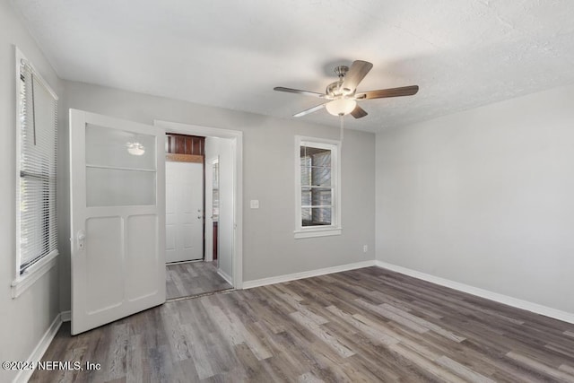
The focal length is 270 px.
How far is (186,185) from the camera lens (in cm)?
535

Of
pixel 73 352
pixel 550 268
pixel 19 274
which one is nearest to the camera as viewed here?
pixel 19 274

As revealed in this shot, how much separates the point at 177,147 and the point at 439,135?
4590 mm

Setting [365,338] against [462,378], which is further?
[365,338]

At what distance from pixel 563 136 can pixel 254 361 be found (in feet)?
12.7

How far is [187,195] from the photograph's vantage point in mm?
5367

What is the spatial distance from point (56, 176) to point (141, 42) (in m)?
1.67

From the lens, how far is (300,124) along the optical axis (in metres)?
4.36

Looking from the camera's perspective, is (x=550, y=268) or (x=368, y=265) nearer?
(x=550, y=268)

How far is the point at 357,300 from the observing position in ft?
11.2

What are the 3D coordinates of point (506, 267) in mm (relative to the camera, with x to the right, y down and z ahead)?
(2714, 944, 3379)

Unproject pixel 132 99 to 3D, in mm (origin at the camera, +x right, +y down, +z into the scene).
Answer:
(-1804, -1077, 3184)

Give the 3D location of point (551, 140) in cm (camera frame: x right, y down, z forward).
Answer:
(294, -57, 304)

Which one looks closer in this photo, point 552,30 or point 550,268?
point 552,30

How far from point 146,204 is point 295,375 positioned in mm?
2323

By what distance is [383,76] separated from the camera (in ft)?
8.97

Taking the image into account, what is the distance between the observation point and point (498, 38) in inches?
80.8

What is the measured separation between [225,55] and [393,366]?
2.87 metres

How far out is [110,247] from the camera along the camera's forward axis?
9.08ft

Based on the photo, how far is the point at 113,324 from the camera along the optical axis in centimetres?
275

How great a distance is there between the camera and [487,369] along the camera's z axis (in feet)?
6.85

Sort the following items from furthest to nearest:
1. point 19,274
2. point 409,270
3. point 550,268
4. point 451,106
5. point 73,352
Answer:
1. point 409,270
2. point 451,106
3. point 550,268
4. point 73,352
5. point 19,274

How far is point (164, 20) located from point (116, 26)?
384 millimetres
